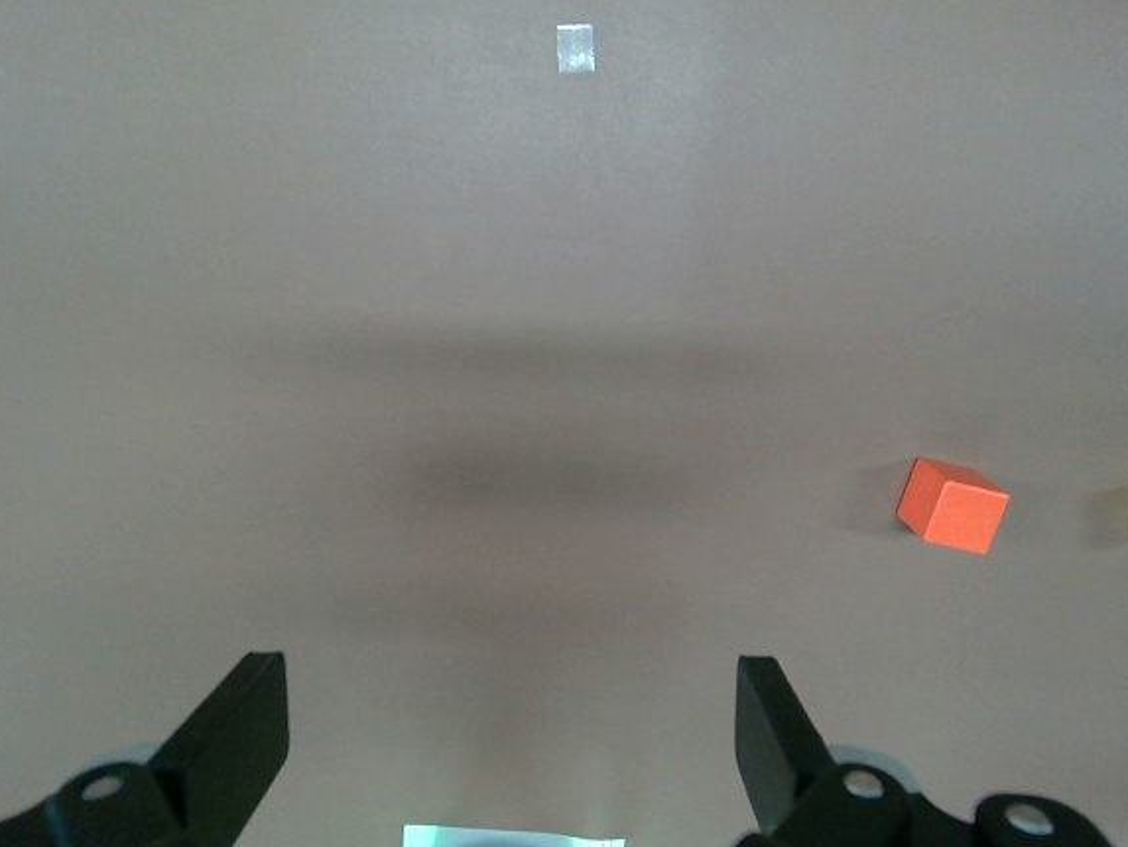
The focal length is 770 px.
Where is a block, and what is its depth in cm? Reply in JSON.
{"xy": [953, 507], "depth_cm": 54.3}
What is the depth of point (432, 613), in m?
0.615
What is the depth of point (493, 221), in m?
0.536
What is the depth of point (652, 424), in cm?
57.5
